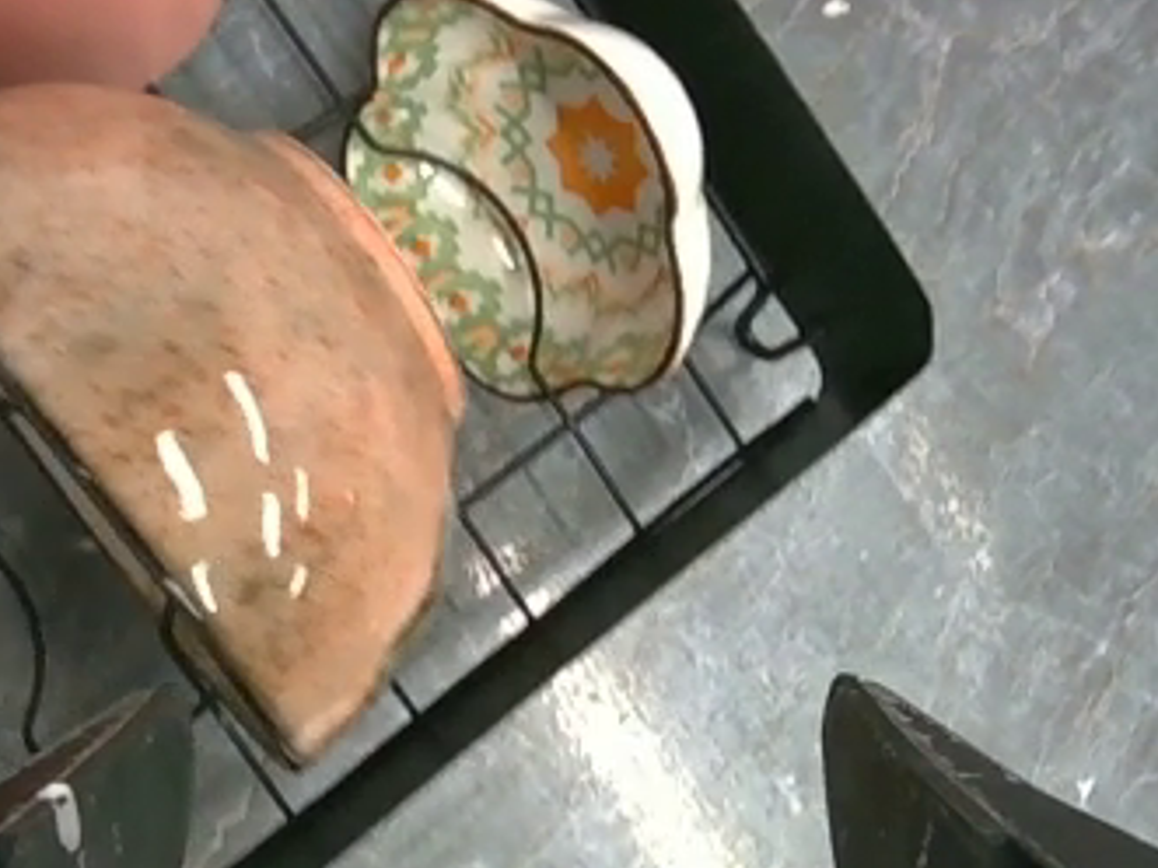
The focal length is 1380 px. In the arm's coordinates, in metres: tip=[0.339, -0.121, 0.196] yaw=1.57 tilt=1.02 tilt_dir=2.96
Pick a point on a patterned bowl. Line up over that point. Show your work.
Patterned bowl: at (519, 148)
Spot straight below the gripper: (375, 718)
Offset right in the picture ≈ 0.046 m
Offset up in the picture ≈ 0.135 m
Picture right, in the arm's axes = (cos(yaw), sin(yaw)) = (cos(1.57), sin(1.57)) = (0.001, 1.000)
Picture up, in the arm's axes = (-sin(yaw), cos(yaw)) = (-1.000, 0.001)
Move = offset right × picture right + offset up × picture up = 0.046 × (0.001, 1.000) + 0.135 × (-1.000, 0.001) = (-0.135, 0.046) m
Target = tip + move = (0.339, -0.121) + (-0.135, 0.046) = (0.204, -0.075) m
Length of the move = √((-0.135)² + 0.046²) = 0.143 m
Lined up before moving (within 0.02 m)? 0.143 ≥ 0.02, so no
